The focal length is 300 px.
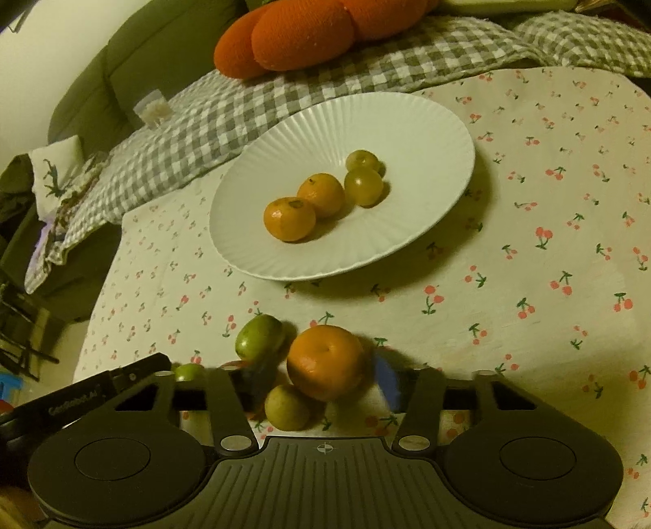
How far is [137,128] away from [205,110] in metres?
0.750

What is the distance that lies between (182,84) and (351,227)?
893 mm

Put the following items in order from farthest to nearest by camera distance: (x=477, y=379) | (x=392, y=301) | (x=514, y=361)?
1. (x=392, y=301)
2. (x=514, y=361)
3. (x=477, y=379)

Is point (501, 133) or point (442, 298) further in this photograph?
point (501, 133)

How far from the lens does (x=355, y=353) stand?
131 millimetres

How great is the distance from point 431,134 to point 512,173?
7.0 centimetres

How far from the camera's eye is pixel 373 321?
0.179m

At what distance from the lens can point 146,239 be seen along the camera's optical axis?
38.1cm

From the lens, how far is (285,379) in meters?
0.181

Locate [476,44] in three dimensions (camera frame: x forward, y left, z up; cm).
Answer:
(24.8, -18.0, 28.6)

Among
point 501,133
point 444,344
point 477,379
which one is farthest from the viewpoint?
point 501,133

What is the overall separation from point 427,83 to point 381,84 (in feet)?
0.172

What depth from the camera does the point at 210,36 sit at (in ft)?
1.999

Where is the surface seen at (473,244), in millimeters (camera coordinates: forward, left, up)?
(174, -92, 23)

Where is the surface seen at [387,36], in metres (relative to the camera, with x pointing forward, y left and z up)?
(0.281, -0.075, 0.304)

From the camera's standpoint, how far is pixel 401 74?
0.279 m

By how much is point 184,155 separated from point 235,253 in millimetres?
285

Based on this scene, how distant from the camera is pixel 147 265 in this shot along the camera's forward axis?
0.338 metres

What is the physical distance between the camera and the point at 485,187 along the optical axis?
0.631 ft

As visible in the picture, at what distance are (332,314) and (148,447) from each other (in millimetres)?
151

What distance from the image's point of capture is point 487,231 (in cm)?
17.4

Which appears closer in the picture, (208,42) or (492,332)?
(492,332)
